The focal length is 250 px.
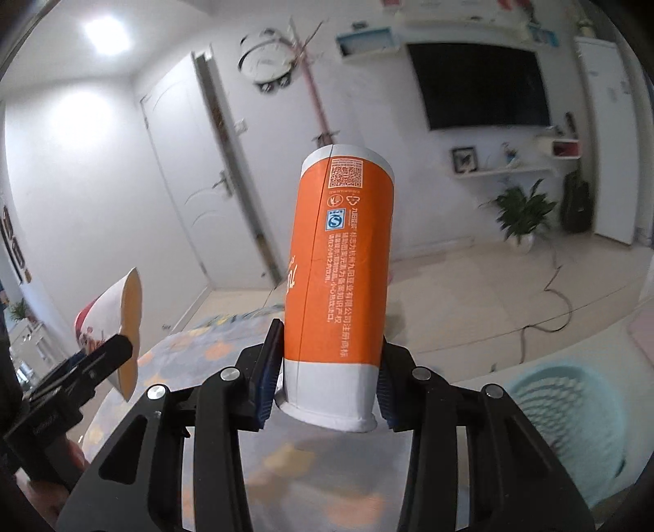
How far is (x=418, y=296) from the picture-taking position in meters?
1.460

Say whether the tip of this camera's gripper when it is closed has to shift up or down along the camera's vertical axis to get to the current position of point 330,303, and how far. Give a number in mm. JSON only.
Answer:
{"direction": "up", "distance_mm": 24}

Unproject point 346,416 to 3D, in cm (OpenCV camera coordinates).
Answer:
(0.7, 5.1, 7.5)

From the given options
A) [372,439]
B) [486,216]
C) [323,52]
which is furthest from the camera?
[486,216]

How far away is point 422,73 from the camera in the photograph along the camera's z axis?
1.138 m

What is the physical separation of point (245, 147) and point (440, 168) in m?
1.375

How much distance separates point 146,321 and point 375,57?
2.473 m

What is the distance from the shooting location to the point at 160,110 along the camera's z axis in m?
1.447

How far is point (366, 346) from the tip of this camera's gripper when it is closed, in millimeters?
49

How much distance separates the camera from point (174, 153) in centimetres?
164.0

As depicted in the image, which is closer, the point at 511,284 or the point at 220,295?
the point at 511,284

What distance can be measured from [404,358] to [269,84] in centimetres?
183.5

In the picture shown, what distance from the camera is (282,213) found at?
1.839 m

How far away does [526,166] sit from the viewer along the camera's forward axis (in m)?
1.287

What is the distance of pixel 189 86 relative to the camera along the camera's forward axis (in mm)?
1288

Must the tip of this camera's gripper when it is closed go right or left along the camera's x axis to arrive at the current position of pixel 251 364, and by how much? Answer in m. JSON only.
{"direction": "left", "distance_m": 0.029}

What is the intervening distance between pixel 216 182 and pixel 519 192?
85.39 inches

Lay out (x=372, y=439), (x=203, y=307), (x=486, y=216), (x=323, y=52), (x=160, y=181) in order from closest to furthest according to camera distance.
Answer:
1. (x=372, y=439)
2. (x=323, y=52)
3. (x=486, y=216)
4. (x=160, y=181)
5. (x=203, y=307)

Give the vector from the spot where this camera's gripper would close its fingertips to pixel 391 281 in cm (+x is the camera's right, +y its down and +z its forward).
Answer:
(43.9, 6.8, 153.9)

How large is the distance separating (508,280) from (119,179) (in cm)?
284.6

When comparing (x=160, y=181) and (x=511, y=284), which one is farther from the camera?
(x=160, y=181)

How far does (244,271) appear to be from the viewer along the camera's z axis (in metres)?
2.072

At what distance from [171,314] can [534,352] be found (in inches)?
97.67

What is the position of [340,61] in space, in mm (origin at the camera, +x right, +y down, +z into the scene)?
(91, -1328, 1233)

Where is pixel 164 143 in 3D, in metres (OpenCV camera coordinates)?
(-1.370, -1.038, 1.610)

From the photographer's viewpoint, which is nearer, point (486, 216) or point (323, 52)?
point (323, 52)

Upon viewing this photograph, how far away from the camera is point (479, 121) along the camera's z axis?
1.220 meters
